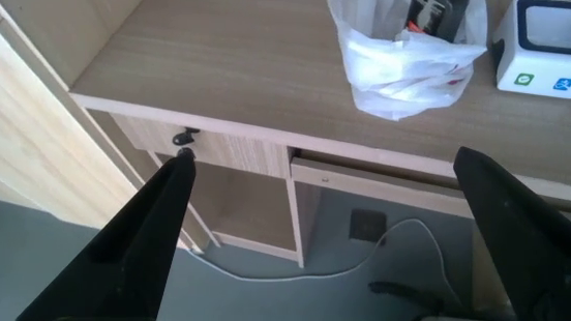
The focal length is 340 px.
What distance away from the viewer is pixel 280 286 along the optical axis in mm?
1038

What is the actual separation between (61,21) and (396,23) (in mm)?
488

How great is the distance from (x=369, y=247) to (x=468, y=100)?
28.51 inches

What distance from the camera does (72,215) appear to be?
1068 mm

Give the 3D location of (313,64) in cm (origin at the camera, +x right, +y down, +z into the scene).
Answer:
(4.2, -14.0, 50.5)

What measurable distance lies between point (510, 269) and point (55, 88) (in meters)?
0.578

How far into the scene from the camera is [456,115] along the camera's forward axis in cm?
43.8

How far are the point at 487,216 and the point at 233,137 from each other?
0.430 metres

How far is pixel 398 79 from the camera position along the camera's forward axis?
39.3 cm

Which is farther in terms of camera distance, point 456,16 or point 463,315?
point 463,315

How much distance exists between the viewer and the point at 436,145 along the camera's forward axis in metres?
0.413

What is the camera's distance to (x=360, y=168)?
526mm

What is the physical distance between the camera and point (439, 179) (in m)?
0.499

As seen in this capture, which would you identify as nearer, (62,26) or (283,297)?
(62,26)

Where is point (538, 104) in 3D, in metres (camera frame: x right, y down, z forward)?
(0.334, -0.074, 0.442)

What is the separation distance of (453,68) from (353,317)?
2.648 ft

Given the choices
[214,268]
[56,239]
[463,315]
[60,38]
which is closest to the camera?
[60,38]

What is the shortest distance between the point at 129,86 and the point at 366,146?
35.0 cm

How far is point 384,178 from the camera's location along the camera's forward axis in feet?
1.685

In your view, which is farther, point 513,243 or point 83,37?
point 83,37

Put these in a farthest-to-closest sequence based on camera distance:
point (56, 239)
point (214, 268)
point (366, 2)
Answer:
point (56, 239)
point (214, 268)
point (366, 2)

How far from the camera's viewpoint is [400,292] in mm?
991

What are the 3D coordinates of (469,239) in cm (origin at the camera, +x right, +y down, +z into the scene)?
(59.5, 25.8, 107.0)
